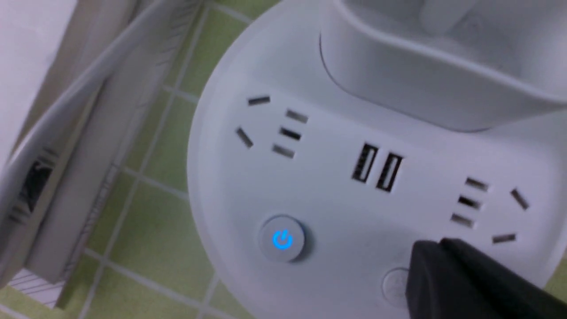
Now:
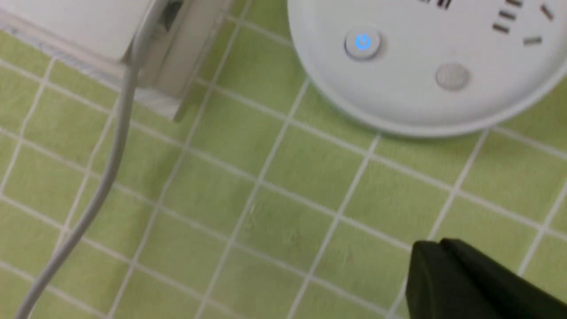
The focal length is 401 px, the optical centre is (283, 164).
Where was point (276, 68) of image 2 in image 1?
[185, 238]
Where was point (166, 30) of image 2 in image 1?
[28, 212]
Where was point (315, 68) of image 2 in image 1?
[224, 267]
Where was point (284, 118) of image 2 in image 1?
[198, 305]
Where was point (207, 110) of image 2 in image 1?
[99, 294]
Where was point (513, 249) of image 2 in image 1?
out of view
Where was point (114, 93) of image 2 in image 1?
out of view
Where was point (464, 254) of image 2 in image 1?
on the gripper
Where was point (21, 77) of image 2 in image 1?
out of view
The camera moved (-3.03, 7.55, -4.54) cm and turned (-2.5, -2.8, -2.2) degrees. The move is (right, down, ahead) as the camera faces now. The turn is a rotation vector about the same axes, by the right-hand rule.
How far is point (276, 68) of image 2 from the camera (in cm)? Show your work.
Match in image 1: (185, 238)
Lens distortion: small
Without the rotation = (185, 238) rotated by (2.5, 2.8, 2.2) degrees = (204, 216)
Shift in y = 216 - 68 = 148 px
Pixels from centre = 216 - 164 = 52 px
Depth = (focal length · move down - pixels from centre · move ahead) / shift = (401 · 7.55 - 52 · (-4.54)) / 148 = (3027.55 - (-236.08)) / 148 = 3263.63 / 148 = 22.1 cm
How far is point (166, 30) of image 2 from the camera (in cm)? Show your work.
Match in image 1: (28, 212)
Lens distortion: small
Without the rotation = (28, 212) rotated by (2.5, 2.8, 2.2) degrees = (54, 184)
Shift in y = 184 - 30 = 154 px
Pixels from centre = 184 - 164 = 20 px
Depth = (focal length · move down - pixels from centre · move ahead) / shift = (401 · 7.55 - 20 · (-4.54)) / 154 = (3027.55 - (-90.8)) / 154 = 3118.35 / 154 = 20.2 cm
